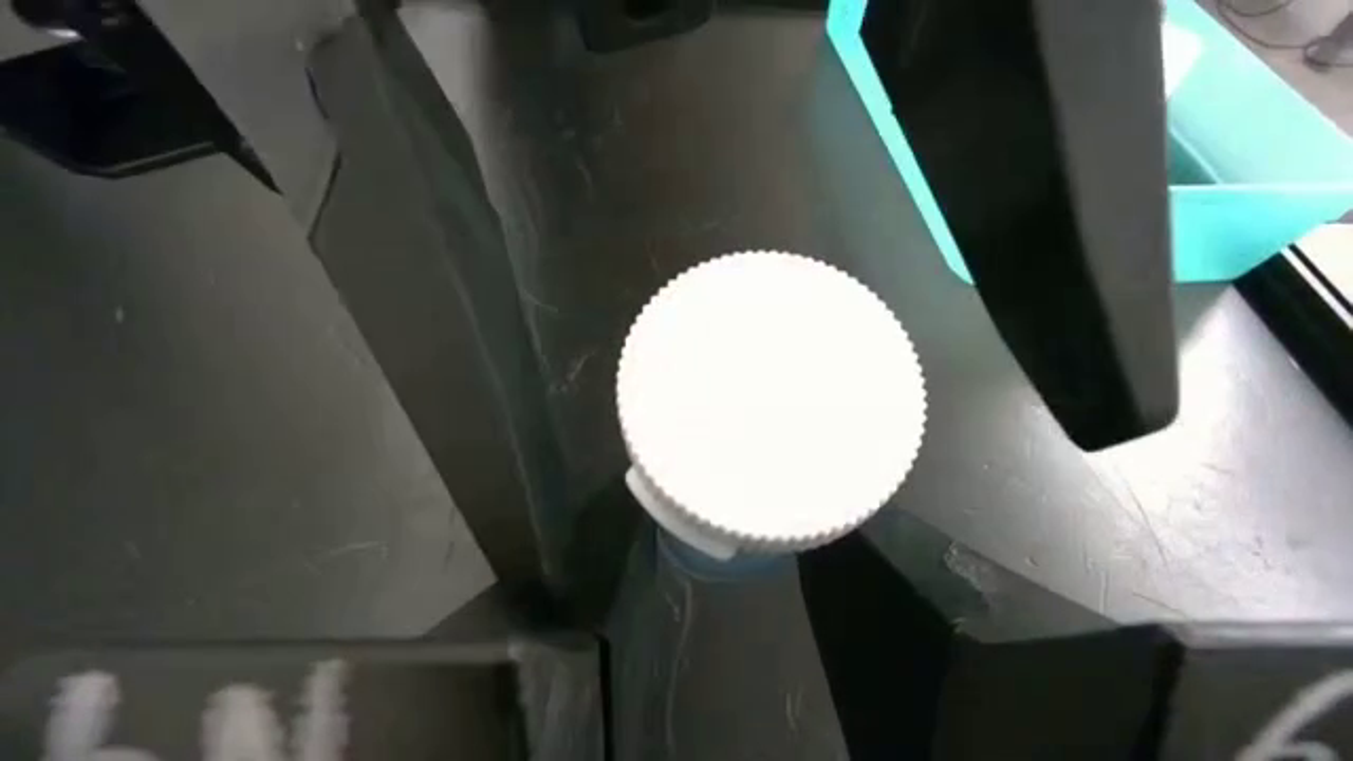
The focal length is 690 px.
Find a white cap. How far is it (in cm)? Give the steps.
Position in the image: (768, 383)
Edge pixels: (620, 422), (923, 379)
Size in pixels = √((923 - 620)² + (422 - 379)²) = 306 px
Real size ≈ 2.5 cm
Depth = focal length · real size / size in pixels = 690 · 2.5 / 306 = 5.6 cm
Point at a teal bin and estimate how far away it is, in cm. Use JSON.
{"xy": [1261, 155], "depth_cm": 34.0}
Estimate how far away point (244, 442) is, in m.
0.233
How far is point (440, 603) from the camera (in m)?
0.211
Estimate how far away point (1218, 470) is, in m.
0.278
